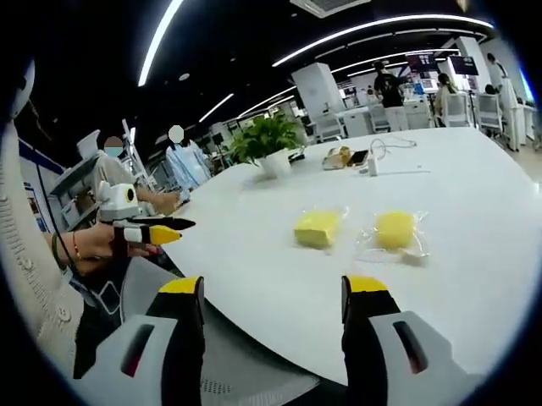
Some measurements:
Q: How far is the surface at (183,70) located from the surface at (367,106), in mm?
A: 3564
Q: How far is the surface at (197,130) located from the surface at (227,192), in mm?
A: 4998
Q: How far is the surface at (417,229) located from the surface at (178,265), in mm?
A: 687
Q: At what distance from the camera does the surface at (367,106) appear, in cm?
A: 266.0
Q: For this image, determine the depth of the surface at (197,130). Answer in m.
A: 5.063
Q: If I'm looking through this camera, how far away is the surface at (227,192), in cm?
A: 109.2
